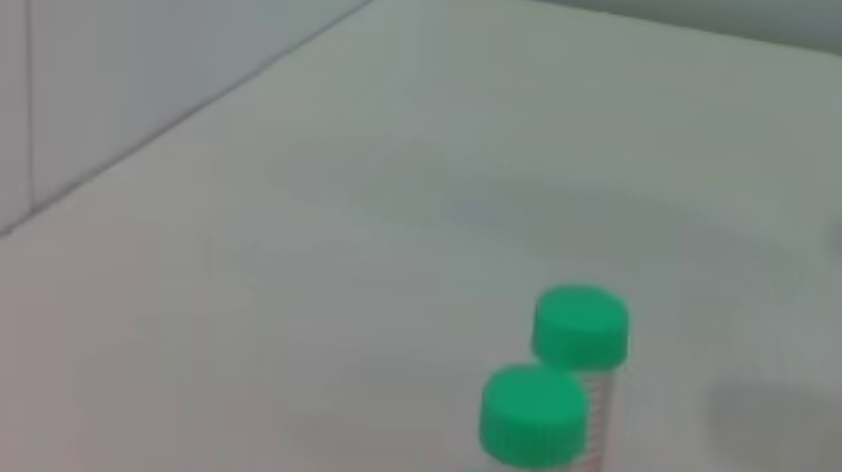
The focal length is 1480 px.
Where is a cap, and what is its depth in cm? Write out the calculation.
Location: (534, 405)
Edge pixels: (480, 418), (585, 418)
Size in the image = 585 - 480 = 105 px
True size: about 2.0 cm
Distance from the camera = focal length * true size / size in the image = 1480 * 2.0 / 105 = 28.2 cm
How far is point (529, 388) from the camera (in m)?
0.289
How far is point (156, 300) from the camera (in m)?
0.525
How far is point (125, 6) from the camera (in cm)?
60.4
